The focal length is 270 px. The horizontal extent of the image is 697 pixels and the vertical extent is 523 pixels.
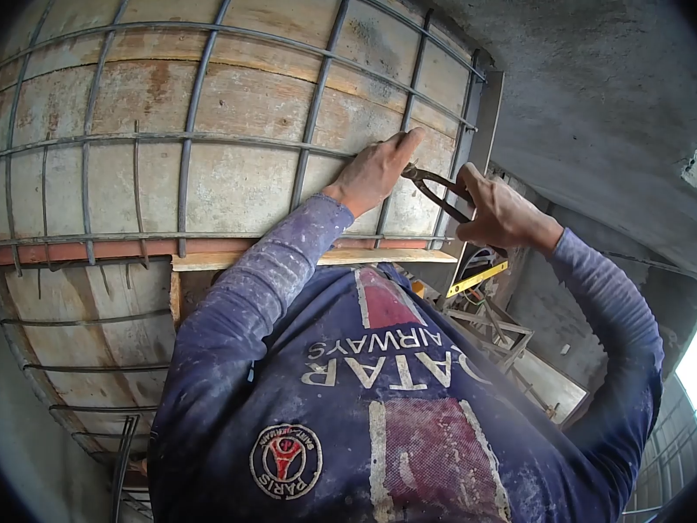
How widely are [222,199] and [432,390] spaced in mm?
326

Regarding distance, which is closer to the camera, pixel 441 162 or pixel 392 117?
pixel 392 117

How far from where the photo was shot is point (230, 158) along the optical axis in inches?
11.78

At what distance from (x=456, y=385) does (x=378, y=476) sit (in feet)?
0.366

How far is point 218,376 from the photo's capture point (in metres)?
0.204

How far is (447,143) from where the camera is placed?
491 millimetres

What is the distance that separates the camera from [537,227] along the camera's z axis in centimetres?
24.7

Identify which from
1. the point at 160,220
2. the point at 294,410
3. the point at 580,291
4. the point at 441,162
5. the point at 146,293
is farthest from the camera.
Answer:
the point at 441,162

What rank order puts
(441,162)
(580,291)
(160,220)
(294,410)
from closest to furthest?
(294,410) → (580,291) → (160,220) → (441,162)

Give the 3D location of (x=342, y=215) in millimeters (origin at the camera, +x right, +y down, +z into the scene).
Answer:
(-8, -58, 334)

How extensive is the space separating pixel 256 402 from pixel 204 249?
0.775 ft

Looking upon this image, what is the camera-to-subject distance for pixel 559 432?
14.0cm

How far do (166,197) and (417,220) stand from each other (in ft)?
1.487

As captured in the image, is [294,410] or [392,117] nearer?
[294,410]

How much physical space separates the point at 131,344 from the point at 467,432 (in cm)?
59.2

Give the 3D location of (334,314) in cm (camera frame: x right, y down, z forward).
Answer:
(-1.7, 6.2, 31.0)

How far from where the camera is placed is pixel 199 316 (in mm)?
241

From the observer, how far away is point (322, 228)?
1.062 feet

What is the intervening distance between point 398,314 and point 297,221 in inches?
6.47

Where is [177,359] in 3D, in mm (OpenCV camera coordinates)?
(-165, 96, 206)

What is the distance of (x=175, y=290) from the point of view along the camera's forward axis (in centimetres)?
26.6

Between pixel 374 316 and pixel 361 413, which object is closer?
pixel 361 413

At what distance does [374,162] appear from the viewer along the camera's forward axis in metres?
0.334
